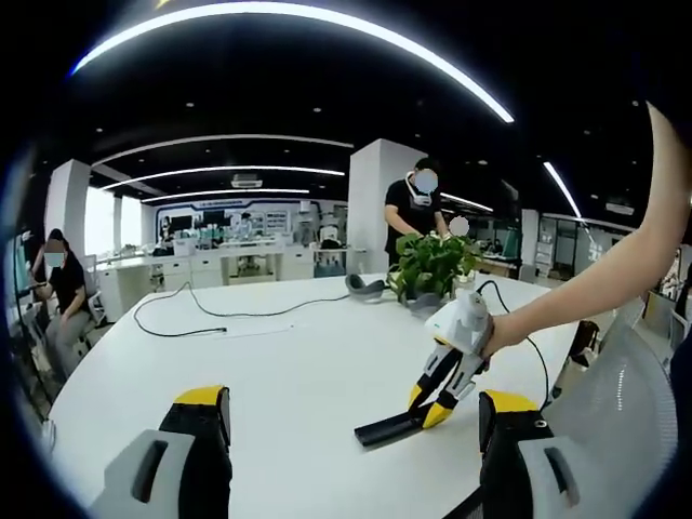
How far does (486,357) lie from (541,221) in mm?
6540

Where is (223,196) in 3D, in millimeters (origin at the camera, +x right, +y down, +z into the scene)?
(-3178, -1957, 4460)

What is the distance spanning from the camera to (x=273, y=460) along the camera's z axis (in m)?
0.21

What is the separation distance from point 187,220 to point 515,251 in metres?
5.62

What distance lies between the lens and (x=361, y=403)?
339mm

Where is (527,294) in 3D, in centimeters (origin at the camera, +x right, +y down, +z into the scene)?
(93.9, 8.6, 101.5)

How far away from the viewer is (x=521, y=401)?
0.263 feet

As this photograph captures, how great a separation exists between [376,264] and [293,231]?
57.15 inches

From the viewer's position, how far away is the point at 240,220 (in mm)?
4564

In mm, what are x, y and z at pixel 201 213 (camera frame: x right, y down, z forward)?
(-3529, -1482, 4126)

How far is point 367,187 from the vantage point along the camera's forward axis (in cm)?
328.8

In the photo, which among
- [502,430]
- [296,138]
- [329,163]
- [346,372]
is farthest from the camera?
[329,163]

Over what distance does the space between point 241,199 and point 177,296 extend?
15.606ft

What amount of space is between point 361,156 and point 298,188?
235.7cm

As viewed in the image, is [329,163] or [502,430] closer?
[502,430]

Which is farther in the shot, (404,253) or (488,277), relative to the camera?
(488,277)

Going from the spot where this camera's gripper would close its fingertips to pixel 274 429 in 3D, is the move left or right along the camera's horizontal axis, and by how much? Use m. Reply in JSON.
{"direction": "left", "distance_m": 0.120}

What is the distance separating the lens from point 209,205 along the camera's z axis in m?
4.34

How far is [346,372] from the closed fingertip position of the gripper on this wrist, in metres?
0.34

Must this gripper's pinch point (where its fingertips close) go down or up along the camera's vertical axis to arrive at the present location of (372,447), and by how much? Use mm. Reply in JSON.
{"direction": "down", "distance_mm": 178}

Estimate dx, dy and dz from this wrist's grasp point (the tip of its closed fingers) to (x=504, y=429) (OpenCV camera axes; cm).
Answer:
(6.2, 1.1, -6.1)

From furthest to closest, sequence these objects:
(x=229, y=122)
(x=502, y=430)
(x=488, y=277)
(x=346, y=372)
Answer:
1. (x=229, y=122)
2. (x=488, y=277)
3. (x=346, y=372)
4. (x=502, y=430)

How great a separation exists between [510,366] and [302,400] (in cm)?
45.7

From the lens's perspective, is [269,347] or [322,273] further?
[322,273]

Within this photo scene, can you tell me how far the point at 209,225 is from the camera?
416.6 centimetres

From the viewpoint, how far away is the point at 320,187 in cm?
532.9

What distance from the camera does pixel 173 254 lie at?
224.0 centimetres
